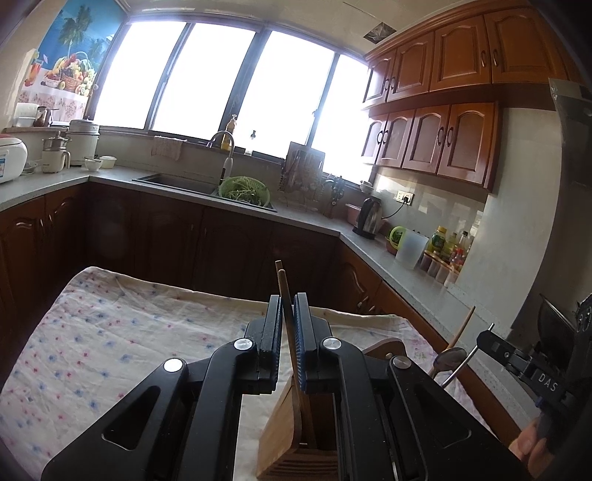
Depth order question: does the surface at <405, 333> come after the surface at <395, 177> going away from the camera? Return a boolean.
false

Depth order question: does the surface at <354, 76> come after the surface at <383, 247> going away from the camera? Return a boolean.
true

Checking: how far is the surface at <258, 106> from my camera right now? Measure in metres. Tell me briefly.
It's roughly 1.56m from the lens.

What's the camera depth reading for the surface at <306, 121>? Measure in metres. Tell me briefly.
1.67m or so.

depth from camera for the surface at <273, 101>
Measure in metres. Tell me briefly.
1.57m from the camera.

